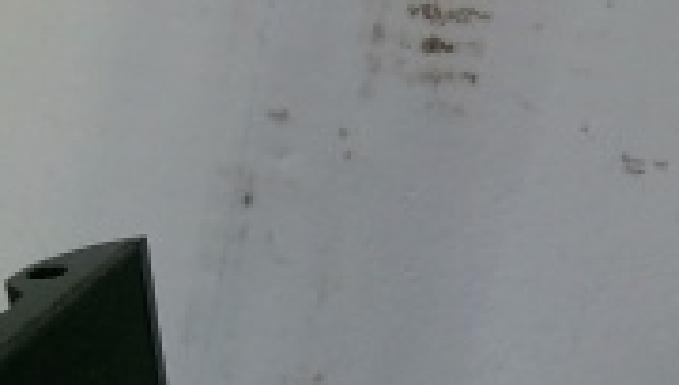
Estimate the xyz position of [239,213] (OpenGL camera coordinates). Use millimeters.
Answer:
(-34, -8, -302)

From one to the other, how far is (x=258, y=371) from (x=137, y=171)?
83mm

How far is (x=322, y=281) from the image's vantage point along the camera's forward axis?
0.297 meters

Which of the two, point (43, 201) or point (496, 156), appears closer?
point (496, 156)

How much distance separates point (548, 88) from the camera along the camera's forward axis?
0.282 m

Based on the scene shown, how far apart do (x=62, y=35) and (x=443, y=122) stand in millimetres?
137

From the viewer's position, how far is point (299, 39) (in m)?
0.297

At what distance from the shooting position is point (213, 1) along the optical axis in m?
0.301

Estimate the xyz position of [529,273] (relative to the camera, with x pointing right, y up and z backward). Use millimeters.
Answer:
(68, -29, -285)

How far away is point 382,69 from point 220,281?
0.312 ft

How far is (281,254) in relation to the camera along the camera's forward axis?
0.300 metres

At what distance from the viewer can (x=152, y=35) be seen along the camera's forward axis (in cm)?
30.5

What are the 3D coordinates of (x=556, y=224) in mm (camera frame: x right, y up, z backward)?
(77, -11, -283)

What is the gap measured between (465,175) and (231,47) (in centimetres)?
9.3

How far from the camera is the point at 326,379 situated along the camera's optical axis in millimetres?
298

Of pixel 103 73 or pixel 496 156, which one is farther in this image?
pixel 103 73

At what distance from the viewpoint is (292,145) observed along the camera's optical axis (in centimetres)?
29.8

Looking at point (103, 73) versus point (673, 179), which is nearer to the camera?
point (673, 179)

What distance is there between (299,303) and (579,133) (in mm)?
116

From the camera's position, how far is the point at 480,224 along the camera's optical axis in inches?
11.31

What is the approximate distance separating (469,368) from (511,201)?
6.2 cm
